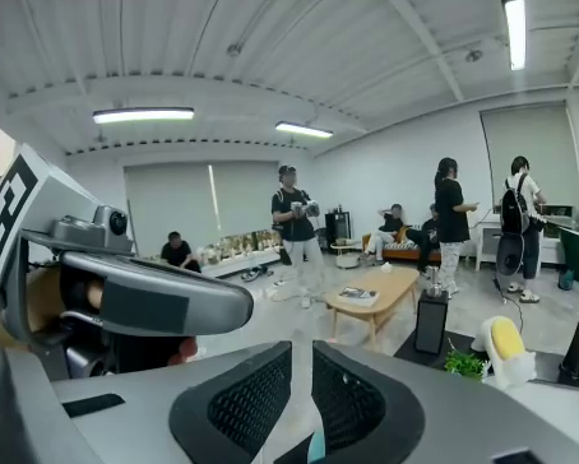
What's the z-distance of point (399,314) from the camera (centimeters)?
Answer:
162.7 cm
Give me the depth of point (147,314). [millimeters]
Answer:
75 mm
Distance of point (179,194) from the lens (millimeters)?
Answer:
3492 mm
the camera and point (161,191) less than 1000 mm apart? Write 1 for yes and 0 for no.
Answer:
0
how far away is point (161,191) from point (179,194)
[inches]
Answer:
13.7 in
